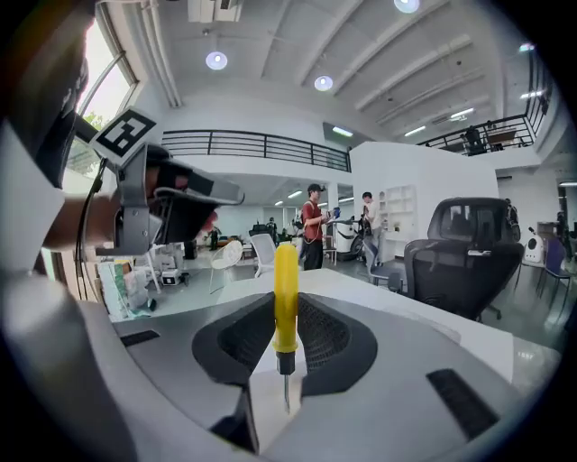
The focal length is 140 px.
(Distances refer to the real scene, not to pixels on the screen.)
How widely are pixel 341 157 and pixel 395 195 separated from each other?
2568 mm

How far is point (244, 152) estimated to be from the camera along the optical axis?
335.1 cm

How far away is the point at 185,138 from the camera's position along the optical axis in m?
2.739

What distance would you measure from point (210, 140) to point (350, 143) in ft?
20.741

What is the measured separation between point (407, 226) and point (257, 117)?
5.038 m

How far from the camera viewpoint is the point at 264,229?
10.158ft

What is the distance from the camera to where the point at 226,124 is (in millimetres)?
3088

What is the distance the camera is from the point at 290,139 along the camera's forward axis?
3.699m

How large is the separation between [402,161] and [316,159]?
8.256 ft

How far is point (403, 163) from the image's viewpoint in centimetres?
256.8

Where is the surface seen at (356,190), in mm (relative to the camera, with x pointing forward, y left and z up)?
(4089, -2205, 1233)

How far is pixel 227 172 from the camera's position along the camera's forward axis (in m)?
3.047

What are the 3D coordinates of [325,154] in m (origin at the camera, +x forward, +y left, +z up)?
(4.290, -1.246, 2.556)

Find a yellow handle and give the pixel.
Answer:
(286, 293)

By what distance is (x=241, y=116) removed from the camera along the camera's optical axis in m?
3.199

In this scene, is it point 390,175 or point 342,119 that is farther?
point 342,119

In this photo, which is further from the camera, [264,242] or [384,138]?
[384,138]

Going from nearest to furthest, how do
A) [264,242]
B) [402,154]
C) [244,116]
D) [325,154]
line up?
[264,242]
[402,154]
[244,116]
[325,154]
